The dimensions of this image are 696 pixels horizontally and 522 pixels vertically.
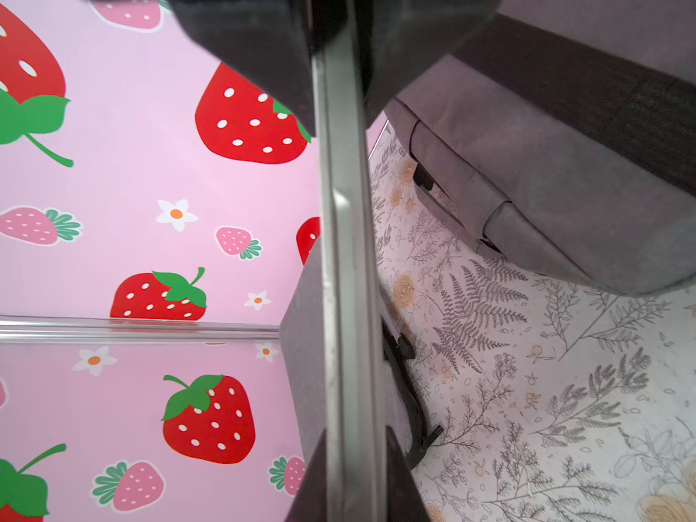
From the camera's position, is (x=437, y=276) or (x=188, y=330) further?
(x=188, y=330)

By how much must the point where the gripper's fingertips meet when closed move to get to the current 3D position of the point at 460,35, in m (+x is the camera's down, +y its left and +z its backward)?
(-0.089, -0.014, 0.044)

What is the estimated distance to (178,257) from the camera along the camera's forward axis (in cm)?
60.7

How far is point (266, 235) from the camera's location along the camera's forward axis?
0.645 meters

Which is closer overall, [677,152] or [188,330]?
[677,152]

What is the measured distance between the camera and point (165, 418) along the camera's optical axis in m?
0.612

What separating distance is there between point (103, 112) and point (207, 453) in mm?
603

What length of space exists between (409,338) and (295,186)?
368mm

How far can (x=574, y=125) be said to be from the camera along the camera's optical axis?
168mm

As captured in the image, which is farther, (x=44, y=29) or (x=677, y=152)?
(x=44, y=29)

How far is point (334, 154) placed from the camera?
0.183 ft

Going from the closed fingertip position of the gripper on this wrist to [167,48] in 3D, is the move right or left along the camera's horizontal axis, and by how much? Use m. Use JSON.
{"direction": "left", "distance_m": 0.256}

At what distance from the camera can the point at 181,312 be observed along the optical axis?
67.8cm

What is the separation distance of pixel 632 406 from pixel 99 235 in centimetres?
73.9

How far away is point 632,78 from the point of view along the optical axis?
0.485 feet

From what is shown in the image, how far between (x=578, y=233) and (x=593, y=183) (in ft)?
0.088

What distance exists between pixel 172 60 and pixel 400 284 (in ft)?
1.459

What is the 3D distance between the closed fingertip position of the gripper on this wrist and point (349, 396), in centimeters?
5.2

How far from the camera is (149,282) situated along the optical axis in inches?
24.28

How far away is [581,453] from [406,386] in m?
0.185

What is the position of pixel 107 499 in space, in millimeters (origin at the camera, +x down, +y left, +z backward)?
(389, 416, -516)

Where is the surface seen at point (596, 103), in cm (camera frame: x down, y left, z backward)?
(-8.3, -14.1, -16.0)

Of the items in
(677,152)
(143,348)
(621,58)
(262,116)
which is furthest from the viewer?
(143,348)

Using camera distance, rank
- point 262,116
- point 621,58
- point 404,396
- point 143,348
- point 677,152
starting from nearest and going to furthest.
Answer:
1. point 677,152
2. point 621,58
3. point 404,396
4. point 262,116
5. point 143,348

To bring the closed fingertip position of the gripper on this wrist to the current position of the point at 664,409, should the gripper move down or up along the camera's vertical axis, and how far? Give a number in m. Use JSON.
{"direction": "down", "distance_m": 0.042}

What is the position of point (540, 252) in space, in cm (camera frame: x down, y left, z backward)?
(-0.5, -12.7, -18.5)

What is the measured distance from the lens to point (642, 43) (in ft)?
0.482
